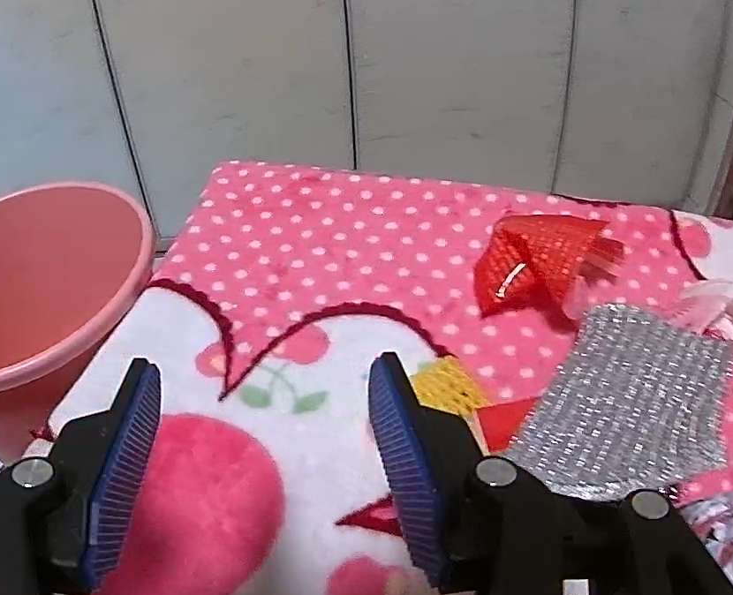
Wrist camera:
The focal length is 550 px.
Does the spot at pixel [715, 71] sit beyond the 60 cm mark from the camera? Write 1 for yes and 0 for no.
1
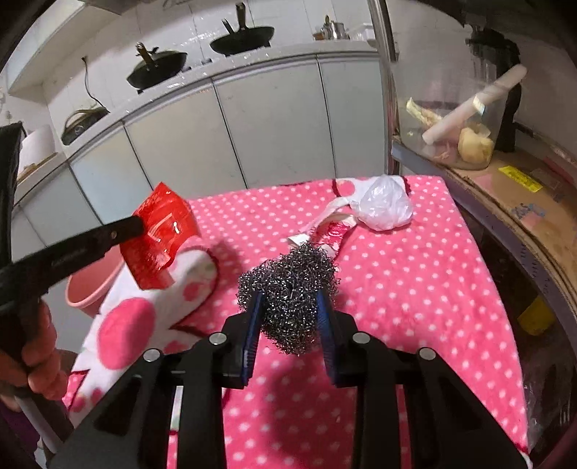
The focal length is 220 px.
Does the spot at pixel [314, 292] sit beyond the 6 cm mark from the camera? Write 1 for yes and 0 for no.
1
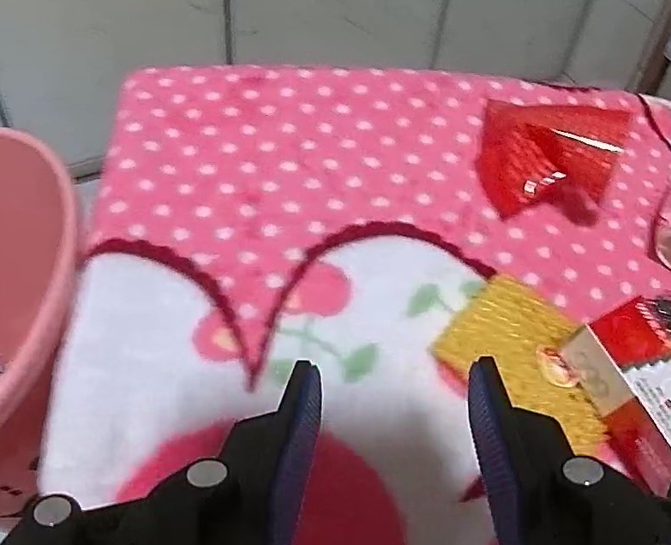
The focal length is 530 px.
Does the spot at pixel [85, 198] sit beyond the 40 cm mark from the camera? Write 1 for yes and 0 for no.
1
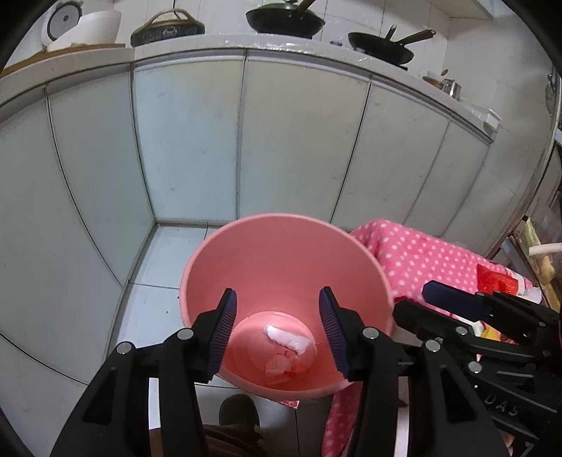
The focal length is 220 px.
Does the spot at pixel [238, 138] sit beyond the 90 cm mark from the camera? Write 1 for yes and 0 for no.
0
